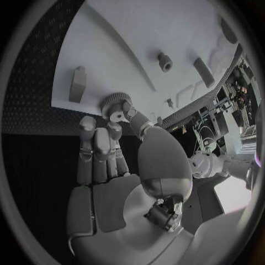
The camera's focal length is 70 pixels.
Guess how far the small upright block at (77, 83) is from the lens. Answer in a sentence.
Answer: From the viewpoint of this photo, the small upright block at (77, 83) is 5.2 cm away.
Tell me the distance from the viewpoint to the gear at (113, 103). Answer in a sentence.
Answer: The gear at (113, 103) appears at a camera distance of 11.9 cm.
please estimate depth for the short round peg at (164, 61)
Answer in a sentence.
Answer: Seen from the camera, the short round peg at (164, 61) lies at a depth of 5.7 cm.
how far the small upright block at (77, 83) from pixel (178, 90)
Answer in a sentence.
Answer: The real-world distance between the small upright block at (77, 83) and pixel (178, 90) is approximately 20.5 cm.
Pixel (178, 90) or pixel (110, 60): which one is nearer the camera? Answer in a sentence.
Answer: Depth-wise, of pixel (178, 90) and pixel (110, 60), the nearer is pixel (110, 60).
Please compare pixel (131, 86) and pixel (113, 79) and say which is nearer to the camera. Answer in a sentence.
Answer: In the comparison between pixel (131, 86) and pixel (113, 79), the closer to the camera is pixel (113, 79).
